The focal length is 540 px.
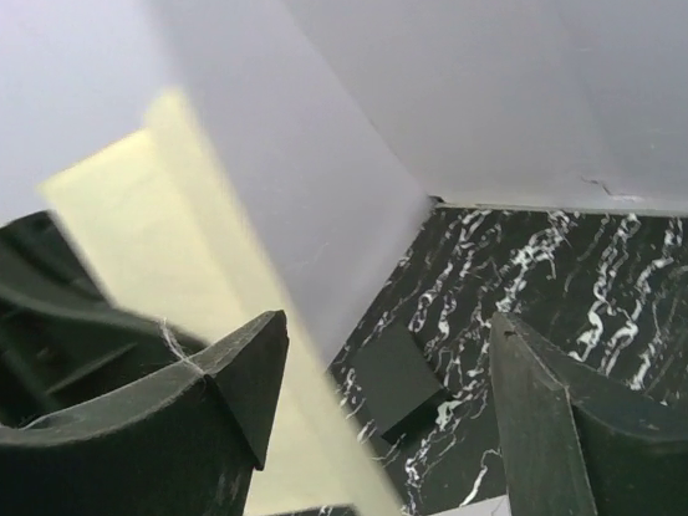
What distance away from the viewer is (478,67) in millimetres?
704

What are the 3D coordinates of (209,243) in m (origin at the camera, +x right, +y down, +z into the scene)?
(-0.051, -0.006, 0.216)

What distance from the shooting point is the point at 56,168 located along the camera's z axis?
682 millimetres

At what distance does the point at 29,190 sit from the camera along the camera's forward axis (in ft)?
2.192

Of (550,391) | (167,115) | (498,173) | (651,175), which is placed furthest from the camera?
(498,173)

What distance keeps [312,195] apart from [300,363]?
2.256ft

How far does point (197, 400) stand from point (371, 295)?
0.848 meters

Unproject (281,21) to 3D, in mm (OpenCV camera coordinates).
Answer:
(-91, -357, 832)

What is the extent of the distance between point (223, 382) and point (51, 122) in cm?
67.9

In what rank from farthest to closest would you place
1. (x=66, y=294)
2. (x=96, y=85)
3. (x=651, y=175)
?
(x=96, y=85) → (x=651, y=175) → (x=66, y=294)

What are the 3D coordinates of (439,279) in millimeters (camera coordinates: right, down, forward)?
(154, 34, 849)

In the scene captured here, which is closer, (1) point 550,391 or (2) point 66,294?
(1) point 550,391

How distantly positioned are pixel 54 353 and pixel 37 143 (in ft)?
1.621

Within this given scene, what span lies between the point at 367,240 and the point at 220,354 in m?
0.858

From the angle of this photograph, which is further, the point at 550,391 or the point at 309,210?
the point at 309,210

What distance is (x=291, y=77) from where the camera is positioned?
851 mm

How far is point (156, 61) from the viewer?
0.735m

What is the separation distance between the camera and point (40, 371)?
259 millimetres

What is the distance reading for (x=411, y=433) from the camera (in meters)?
0.686

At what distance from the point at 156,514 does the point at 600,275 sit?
0.681 metres

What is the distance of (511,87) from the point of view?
0.694 metres

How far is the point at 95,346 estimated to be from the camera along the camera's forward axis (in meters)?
0.255

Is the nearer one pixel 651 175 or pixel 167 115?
pixel 167 115
